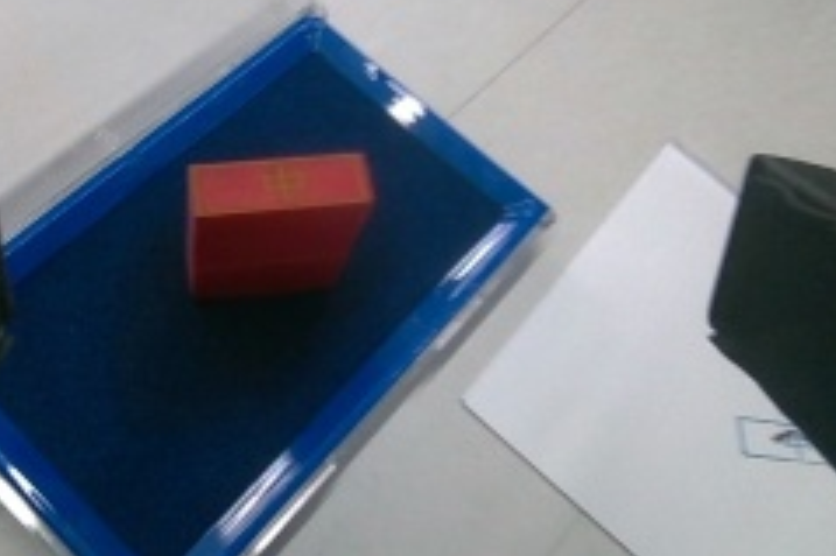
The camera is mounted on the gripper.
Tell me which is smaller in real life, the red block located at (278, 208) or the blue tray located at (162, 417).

The red block.

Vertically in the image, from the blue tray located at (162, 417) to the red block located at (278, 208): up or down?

Up.

